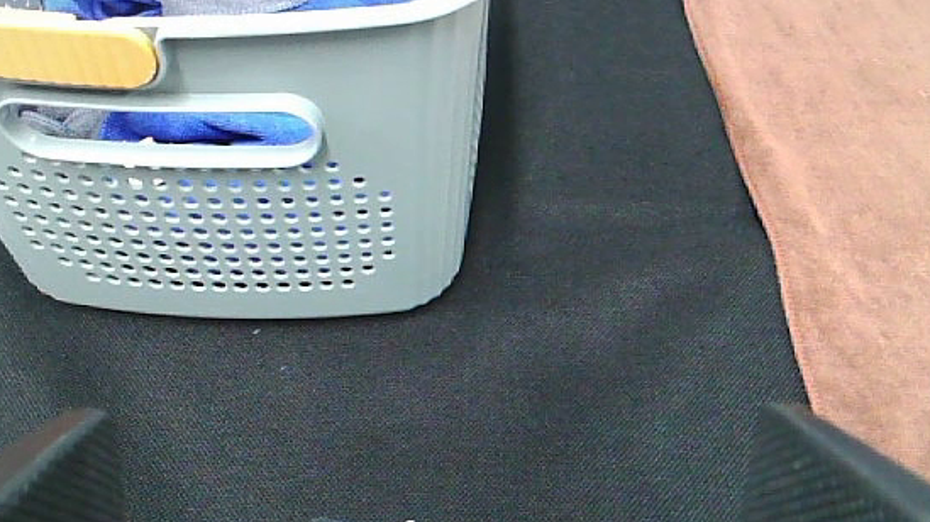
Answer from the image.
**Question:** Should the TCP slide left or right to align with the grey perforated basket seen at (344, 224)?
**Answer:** Left

